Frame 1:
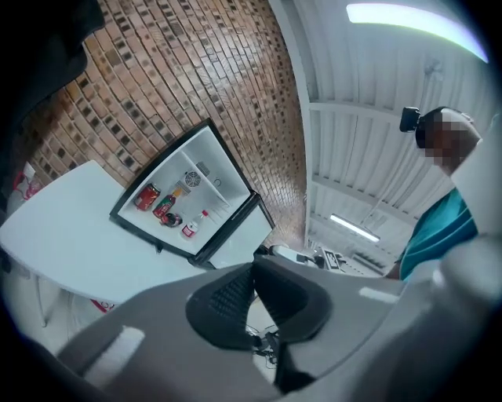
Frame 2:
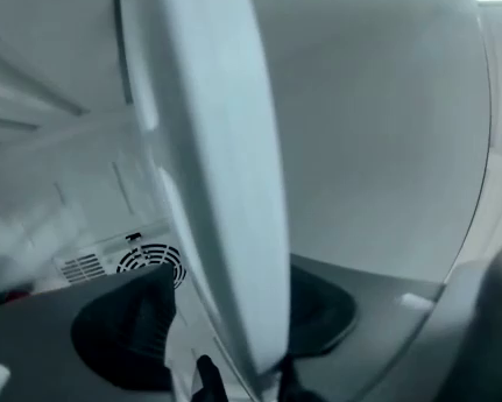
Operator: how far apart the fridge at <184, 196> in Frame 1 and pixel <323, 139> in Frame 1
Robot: 203.4 cm
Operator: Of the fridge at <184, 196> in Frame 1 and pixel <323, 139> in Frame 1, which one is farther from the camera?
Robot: Pixel <323, 139> in Frame 1
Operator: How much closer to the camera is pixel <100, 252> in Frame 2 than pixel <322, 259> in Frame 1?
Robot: 12.1 cm
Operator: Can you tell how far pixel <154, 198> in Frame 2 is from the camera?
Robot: 14.2 cm
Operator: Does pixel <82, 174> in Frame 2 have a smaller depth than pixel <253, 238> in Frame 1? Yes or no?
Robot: Yes
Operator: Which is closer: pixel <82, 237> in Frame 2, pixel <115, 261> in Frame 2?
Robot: Pixel <82, 237> in Frame 2
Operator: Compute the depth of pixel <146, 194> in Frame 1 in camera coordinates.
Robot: 34.9 cm
